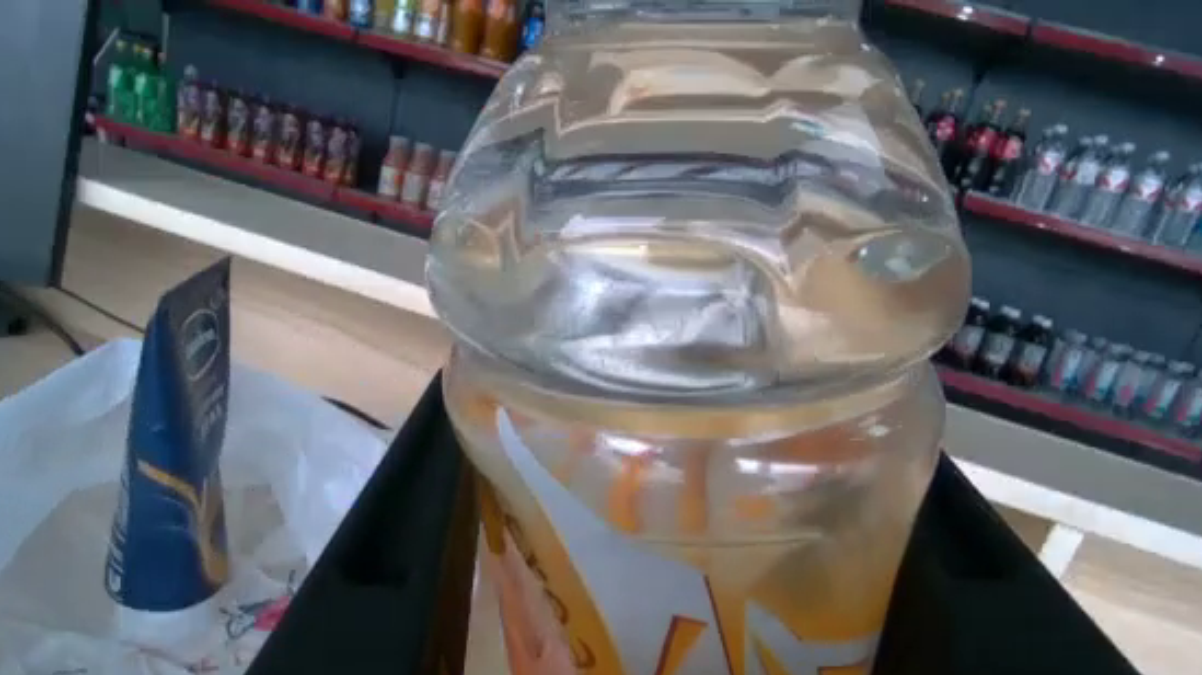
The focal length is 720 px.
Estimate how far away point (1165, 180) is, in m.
1.527
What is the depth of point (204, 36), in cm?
179.4
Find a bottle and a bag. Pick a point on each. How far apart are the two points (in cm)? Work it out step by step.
Bottle: at (1113, 182), depth: about 152.5 cm
Bag: at (27, 669), depth: about 33.9 cm
Difference across the image: about 150.5 cm
Depth difference = 152.5 - 33.9 = 118.6 cm
Straight-line distance = sqrt(difference across the image^2 + depth difference^2) = sqrt(150.5^2 + 118.6^2) = 191.6 cm
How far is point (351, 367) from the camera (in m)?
0.612
